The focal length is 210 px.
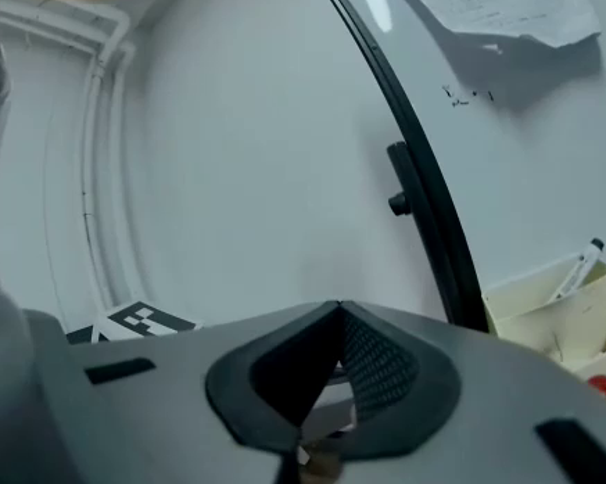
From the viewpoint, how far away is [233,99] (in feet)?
2.467

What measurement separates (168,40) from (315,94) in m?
1.432

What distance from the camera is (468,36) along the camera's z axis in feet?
0.307

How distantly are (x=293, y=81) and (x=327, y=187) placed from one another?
1.396 feet

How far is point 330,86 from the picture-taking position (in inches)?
22.42

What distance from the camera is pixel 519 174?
0.394ft

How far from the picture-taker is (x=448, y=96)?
13.4 centimetres

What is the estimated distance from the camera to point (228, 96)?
764mm

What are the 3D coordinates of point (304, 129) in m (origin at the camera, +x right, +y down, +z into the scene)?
(-0.003, -0.374, 0.638)

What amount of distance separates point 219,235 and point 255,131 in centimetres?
45.0

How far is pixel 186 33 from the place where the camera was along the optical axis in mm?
878

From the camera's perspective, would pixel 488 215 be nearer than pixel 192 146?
Yes

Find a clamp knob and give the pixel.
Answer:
[398,199]

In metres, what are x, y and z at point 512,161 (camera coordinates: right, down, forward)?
(0.184, -0.064, 0.121)

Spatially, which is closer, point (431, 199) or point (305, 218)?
point (431, 199)

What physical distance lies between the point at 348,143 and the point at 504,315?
590 millimetres

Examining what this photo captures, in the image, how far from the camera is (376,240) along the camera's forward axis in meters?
0.607
